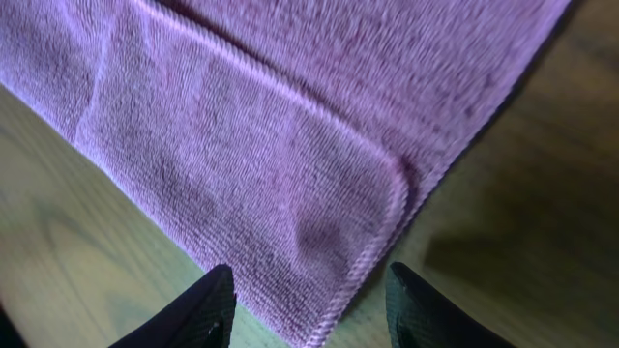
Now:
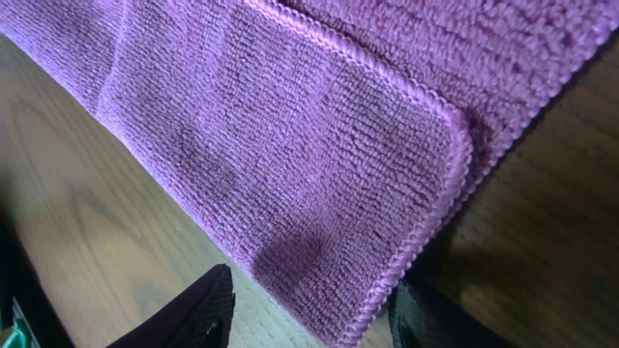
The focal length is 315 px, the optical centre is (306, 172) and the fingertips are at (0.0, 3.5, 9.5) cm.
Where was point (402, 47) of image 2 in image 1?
[354, 104]
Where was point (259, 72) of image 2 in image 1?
[235, 114]
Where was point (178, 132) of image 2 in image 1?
[159, 164]
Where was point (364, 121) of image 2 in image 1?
[324, 162]
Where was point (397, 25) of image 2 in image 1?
[349, 88]
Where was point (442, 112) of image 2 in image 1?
[385, 157]
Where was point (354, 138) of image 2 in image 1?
[316, 176]
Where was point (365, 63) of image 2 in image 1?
[324, 114]
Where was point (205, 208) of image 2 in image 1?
[187, 233]
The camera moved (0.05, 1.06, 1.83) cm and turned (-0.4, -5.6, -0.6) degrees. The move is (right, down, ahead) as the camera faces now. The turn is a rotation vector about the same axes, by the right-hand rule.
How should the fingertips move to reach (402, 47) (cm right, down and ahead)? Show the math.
In image 1: (354, 104)
Lens distortion: small
Corrected for the turn = (354, 104) rotated by (0.4, 5.6, 0.6) degrees = (387, 101)
Parallax in y = 101 − 47 = 54 px
Pixels from centre = 101 − 172 = -71 px
Depth = (focal length × move down − pixels from centre × move ahead) ÷ parallax = (315 × 1.06 − (-71) × 1.83) ÷ 54 = (333.9 − (-129.93)) ÷ 54 = 463.83 ÷ 54 = 8.6 cm
Right of the camera = (x − centre x) × depth ÷ focal length = (402 − 306) × 8.6 ÷ 315 = 2.6 cm
Down from the camera = (y − centre y) × depth ÷ focal length = (47 − 172) × 8.6 ÷ 315 = -3.4 cm
Offset = (right, down, depth) − fingertips = (2.6, -3.4, 8.6) − (0.0, 3.5, 9.5) = (2.6, -6.9, -0.9) cm
Between the fingers? no
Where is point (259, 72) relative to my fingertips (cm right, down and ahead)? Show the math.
In image 1: (235, 114)
Lens distortion: small
Corrected for the turn = (235, 114) rotated by (0.4, 5.6, 0.6) degrees = (267, 112)
Parallax in y = 112 − 72 = 40 px
Pixels from centre = 112 − 172 = -60 px
Depth = (focal length × move down − pixels from centre × move ahead) ÷ parallax = (315 × 1.06 − (-60) × 1.83) ÷ 40 = (333.9 − (-109.8)) ÷ 40 = 443.7 ÷ 40 = 11.1 cm
Right of the camera = (x − centre x) × depth ÷ focal length = (259 − 306) × 11.1 ÷ 315 = -1.7 cm
Down from the camera = (y − centre y) × depth ÷ focal length = (72 − 172) × 11.1 ÷ 315 = -3.5 cm
Offset = (right, down, depth) − fingertips = (-1.7, -3.5, 11.1) − (0.0, 3.5, 9.5) = (-1.7, -7.0, 1.6) cm
Between the fingers? no
